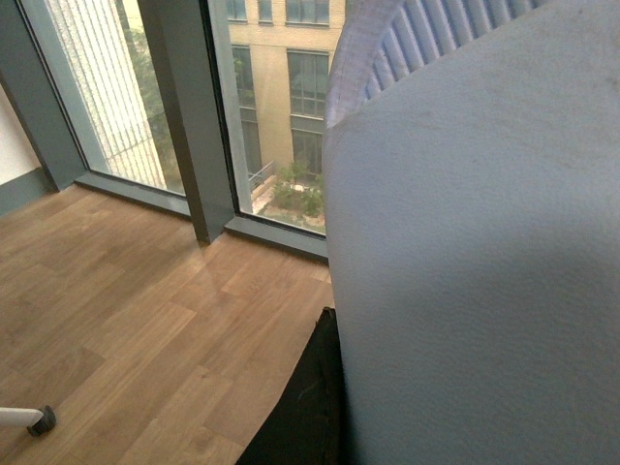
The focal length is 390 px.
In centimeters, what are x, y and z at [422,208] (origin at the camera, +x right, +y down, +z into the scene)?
(1.9, -0.5, 6.6)

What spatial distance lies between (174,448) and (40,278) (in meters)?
0.733

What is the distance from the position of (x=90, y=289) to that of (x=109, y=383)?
34.8 cm

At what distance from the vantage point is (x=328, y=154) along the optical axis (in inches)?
3.22

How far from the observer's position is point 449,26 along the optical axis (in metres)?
0.074

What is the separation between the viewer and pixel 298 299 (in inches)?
41.55

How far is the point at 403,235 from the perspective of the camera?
0.068m

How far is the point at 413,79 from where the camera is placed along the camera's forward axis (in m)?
0.070

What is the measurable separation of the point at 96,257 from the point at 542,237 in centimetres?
136.0

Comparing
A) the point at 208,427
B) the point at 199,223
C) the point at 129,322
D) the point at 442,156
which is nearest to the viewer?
the point at 442,156

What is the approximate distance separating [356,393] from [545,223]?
4.5cm

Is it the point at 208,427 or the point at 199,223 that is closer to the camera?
the point at 208,427

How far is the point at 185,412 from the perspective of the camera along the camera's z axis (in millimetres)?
801

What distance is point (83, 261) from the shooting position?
1205 mm

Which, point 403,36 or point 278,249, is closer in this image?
point 403,36

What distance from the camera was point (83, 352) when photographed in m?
0.933

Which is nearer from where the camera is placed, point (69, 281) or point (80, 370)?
point (80, 370)

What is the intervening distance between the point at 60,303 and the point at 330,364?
3.996 ft

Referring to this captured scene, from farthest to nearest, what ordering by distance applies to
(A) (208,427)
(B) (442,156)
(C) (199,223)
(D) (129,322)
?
(C) (199,223)
(D) (129,322)
(A) (208,427)
(B) (442,156)

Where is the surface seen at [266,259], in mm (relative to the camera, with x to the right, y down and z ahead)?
(-132, 66, 1200)

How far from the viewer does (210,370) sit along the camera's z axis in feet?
2.889

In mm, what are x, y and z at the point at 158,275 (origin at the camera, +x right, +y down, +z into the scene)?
(-449, 112, 1146)

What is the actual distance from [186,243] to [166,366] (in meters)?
0.471
